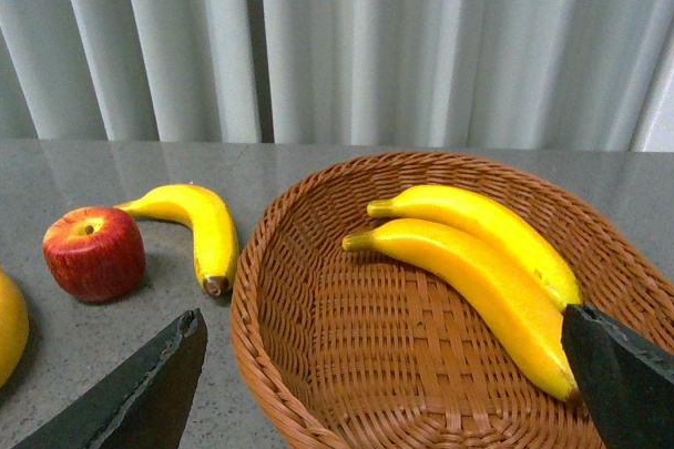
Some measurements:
| TCP lateral offset to the basket near (258, 282) | left 5 centimetres |
